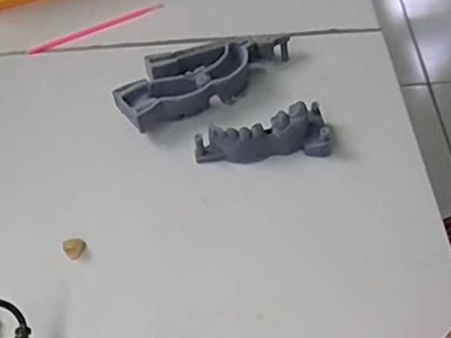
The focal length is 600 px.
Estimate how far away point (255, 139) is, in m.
0.31
